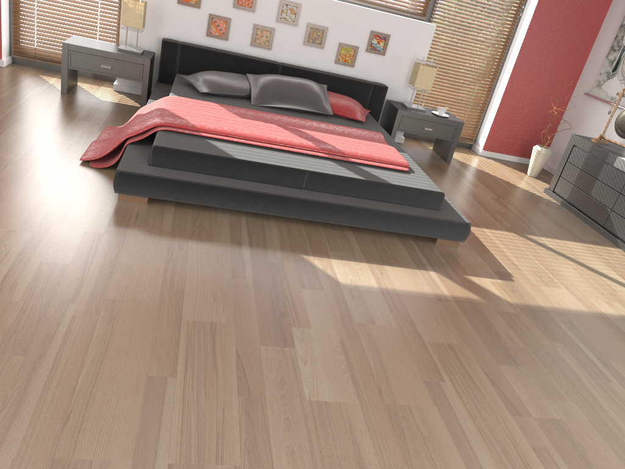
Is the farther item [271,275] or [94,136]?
[94,136]

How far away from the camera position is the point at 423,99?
5.87 m

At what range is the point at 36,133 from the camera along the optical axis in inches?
145

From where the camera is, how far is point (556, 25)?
18.2 feet

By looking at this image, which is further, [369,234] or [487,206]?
[487,206]

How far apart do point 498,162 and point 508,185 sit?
852 mm

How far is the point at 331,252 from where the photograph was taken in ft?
10.1

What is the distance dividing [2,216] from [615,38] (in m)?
5.62

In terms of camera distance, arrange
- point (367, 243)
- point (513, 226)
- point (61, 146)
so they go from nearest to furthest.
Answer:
point (367, 243) < point (61, 146) < point (513, 226)

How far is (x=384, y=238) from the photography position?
3415 mm

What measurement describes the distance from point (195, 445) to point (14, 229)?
59.4 inches

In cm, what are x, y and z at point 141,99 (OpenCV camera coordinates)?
(-149, -118, 473)

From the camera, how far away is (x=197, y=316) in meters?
2.26

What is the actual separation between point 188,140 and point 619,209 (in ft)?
11.2

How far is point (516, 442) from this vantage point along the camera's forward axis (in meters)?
2.01

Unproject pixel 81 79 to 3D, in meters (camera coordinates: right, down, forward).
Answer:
(-2.19, -1.47, 5.14)

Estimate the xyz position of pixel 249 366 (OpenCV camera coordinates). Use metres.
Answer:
(-0.24, 0.50, 2.05)

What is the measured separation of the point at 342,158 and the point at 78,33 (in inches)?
123

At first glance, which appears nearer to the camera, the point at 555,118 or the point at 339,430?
the point at 339,430

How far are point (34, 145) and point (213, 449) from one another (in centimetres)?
265

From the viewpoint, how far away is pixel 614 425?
224 centimetres

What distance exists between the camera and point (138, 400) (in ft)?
5.84

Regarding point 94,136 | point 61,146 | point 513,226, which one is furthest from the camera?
point 513,226
